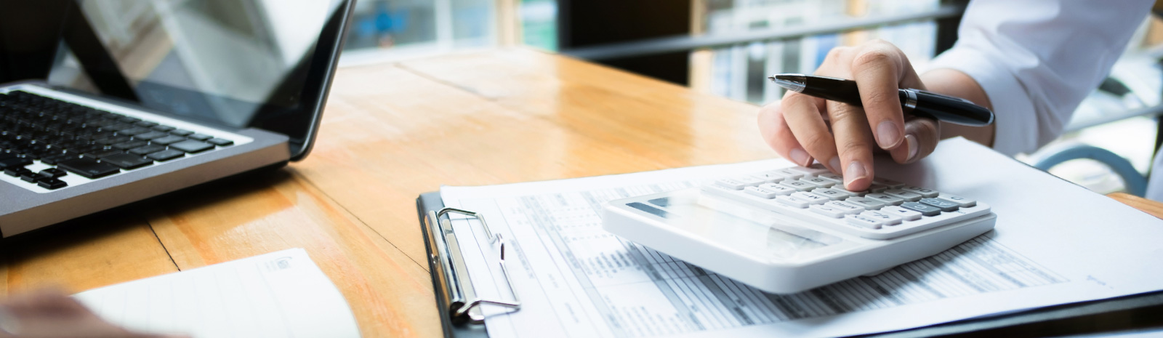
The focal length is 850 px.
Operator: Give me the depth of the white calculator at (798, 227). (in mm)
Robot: 381 mm
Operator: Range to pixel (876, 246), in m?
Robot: 0.36 m
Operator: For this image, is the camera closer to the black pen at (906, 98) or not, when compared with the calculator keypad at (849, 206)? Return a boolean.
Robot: False
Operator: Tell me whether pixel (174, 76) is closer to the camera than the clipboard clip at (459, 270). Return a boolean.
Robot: False
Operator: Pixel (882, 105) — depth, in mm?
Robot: 485 mm
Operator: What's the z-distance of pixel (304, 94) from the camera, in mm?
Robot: 558 mm
